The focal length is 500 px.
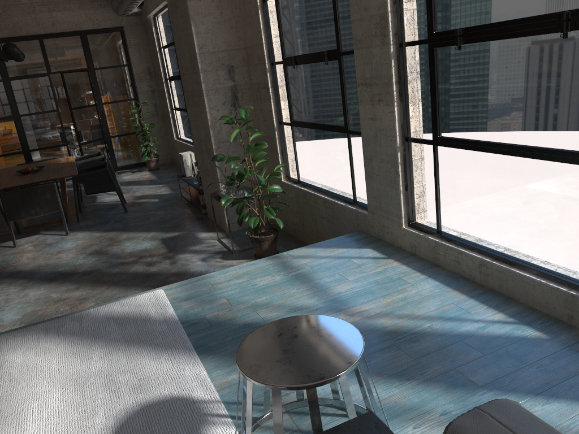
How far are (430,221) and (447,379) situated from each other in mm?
1448

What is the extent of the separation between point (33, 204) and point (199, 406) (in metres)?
5.57

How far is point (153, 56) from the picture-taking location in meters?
10.9

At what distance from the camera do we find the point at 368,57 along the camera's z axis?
3.55 m

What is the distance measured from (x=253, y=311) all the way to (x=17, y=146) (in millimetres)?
9770

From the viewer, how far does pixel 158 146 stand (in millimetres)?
11759

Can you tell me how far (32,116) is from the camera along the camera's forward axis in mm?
10779

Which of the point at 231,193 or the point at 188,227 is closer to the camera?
the point at 231,193

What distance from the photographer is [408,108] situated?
339cm

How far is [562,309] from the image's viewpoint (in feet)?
8.28

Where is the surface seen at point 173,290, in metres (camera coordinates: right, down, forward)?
(-0.82, 0.52, 3.55)

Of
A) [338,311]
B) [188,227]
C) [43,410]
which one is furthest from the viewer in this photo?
[188,227]

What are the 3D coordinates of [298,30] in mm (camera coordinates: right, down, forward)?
(85, -1706, 4579)

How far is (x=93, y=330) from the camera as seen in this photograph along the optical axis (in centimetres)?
310

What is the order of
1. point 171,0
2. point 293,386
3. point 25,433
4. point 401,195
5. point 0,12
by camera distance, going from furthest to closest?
point 0,12
point 171,0
point 401,195
point 25,433
point 293,386

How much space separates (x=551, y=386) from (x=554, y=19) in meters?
1.61

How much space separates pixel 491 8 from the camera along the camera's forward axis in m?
2.58

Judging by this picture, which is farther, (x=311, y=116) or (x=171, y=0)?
(x=171, y=0)

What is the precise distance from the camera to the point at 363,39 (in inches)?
140

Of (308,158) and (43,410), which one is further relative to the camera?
(308,158)

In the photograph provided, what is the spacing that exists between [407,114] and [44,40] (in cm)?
979

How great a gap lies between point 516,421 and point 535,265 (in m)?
1.94

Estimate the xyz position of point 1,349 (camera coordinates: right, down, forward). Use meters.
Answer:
(-1.73, 0.80, 3.02)
